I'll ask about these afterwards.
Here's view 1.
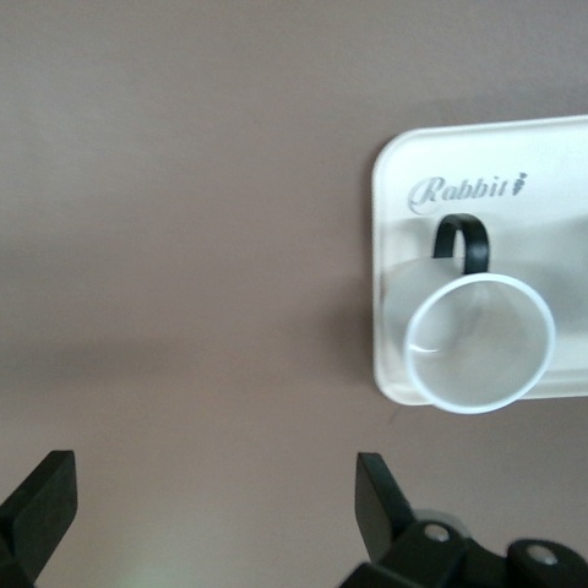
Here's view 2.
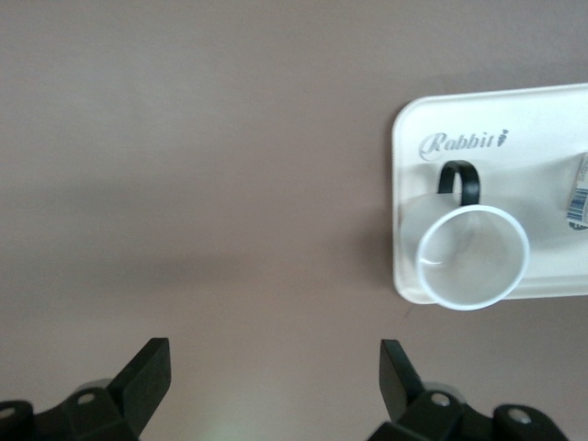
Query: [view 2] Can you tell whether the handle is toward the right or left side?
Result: right
